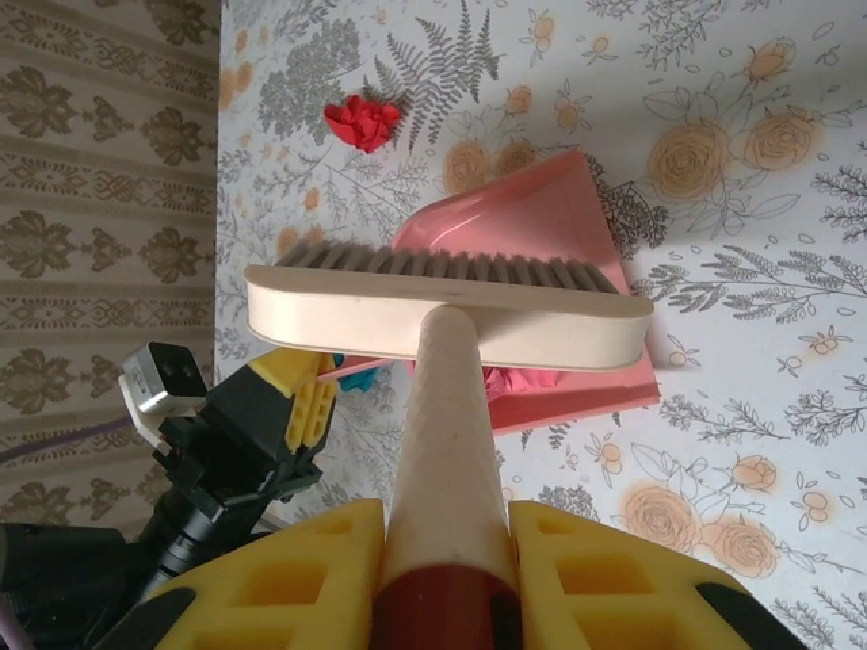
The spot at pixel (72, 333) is 121 mm above the table.
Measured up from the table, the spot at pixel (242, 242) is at 0 mm.
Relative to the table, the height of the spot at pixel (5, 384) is 180 mm.
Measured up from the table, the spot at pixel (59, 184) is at 133 mm.
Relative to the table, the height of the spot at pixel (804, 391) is 0 mm.
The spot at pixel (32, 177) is 156 mm above the table.
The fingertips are 225 mm off the table.
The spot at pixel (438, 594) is 243 mm above the table.
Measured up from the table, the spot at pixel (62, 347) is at 130 mm.
